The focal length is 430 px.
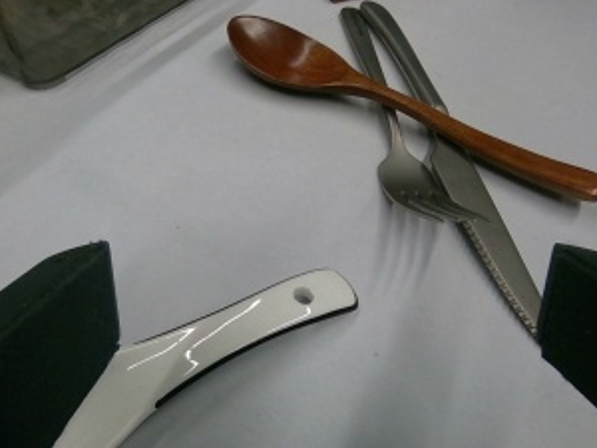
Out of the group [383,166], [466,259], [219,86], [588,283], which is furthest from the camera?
[219,86]

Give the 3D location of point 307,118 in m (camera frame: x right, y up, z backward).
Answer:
(0.004, 0.049, -0.203)

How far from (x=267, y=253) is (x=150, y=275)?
0.133 ft

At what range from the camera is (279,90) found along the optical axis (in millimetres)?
213

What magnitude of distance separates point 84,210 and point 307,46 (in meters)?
0.129

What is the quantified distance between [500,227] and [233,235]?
0.101 m

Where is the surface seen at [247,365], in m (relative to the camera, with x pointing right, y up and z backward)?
(-0.015, -0.042, -0.128)

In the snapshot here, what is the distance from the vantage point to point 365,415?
0.400 ft

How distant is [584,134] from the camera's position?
215 mm

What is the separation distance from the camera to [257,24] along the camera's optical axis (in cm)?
21.5

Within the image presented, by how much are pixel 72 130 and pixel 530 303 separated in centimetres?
19.1

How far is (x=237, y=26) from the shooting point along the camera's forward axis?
0.213 meters

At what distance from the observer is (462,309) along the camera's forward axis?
147 mm

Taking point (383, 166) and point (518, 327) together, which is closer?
point (518, 327)

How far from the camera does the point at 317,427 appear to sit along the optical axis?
4.69 inches

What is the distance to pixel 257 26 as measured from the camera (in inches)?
8.43

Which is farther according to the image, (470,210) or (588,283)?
(470,210)

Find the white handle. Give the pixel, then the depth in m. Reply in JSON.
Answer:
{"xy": [245, 319], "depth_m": 0.137}
